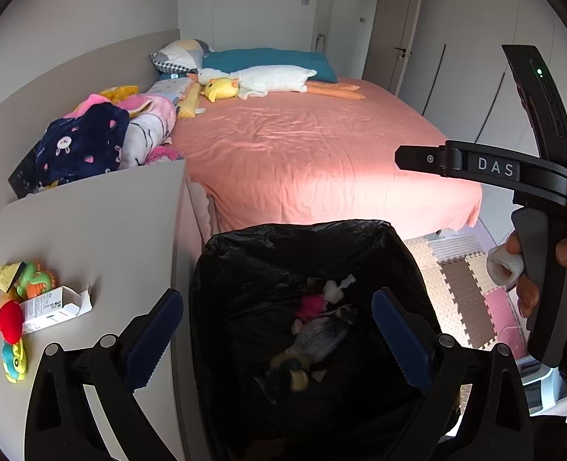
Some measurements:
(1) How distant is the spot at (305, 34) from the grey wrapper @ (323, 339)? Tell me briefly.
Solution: approx 295.6 centimeters
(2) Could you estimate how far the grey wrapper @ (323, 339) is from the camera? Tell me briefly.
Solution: 38.9 centimeters.
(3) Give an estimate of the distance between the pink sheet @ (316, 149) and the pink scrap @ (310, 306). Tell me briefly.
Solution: Best guess: 64.3 centimeters.
